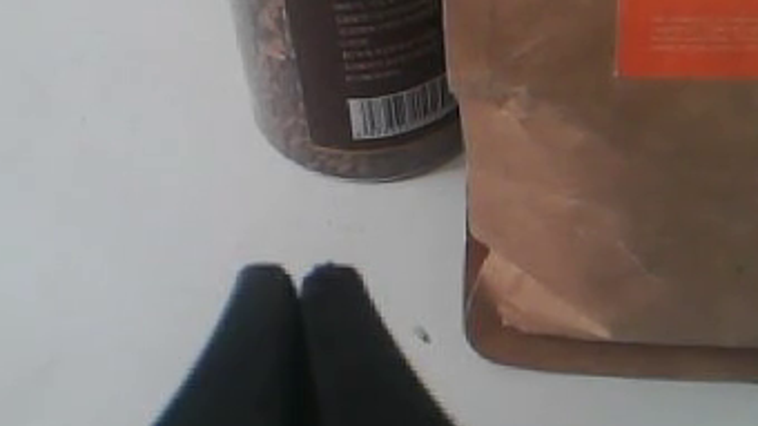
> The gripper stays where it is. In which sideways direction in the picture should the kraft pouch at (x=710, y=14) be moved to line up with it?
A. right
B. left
B.
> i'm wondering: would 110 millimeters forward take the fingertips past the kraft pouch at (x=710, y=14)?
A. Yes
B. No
A.
